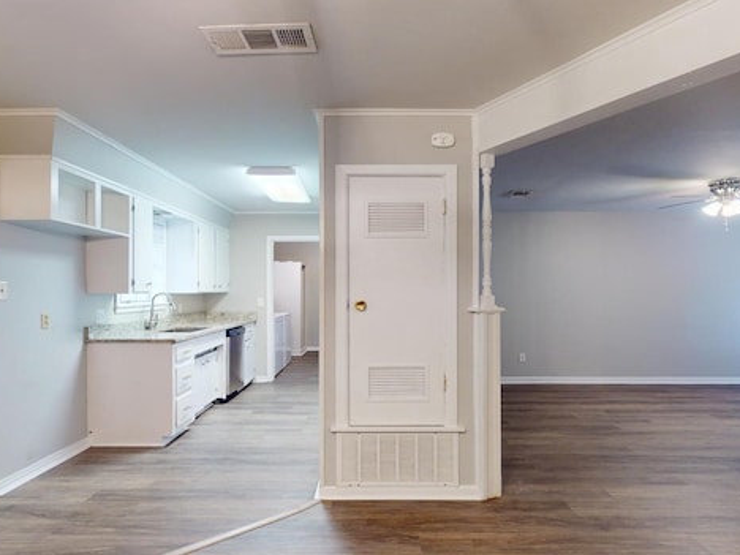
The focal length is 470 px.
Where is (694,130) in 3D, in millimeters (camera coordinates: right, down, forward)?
(2257, -1018, 3289)

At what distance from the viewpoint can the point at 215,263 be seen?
19.9ft

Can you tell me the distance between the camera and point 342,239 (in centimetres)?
294

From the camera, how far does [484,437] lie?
294cm

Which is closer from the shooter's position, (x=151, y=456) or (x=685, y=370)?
(x=151, y=456)

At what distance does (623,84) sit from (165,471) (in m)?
3.69

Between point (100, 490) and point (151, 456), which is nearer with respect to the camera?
point (100, 490)

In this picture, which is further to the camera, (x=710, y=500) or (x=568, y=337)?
(x=568, y=337)

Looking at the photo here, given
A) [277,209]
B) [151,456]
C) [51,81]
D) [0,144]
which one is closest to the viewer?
[51,81]

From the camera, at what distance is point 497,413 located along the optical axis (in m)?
2.96

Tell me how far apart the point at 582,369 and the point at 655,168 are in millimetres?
3210

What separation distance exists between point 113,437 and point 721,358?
746cm

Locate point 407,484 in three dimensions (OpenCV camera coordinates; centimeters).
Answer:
(23, 130, 293)

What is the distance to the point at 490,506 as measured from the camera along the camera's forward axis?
283cm

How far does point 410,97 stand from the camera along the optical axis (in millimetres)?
2721

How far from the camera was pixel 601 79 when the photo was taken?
2.16 metres

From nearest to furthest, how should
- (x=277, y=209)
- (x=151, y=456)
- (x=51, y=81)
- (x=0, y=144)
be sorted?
(x=51, y=81)
(x=0, y=144)
(x=151, y=456)
(x=277, y=209)

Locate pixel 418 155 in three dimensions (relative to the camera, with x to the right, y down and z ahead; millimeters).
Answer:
(304, -763, 2972)

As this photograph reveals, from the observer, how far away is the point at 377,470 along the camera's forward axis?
2934mm

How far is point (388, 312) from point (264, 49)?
1.60m

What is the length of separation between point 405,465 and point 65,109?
10.1 feet

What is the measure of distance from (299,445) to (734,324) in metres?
6.19

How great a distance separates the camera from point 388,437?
2.94 meters
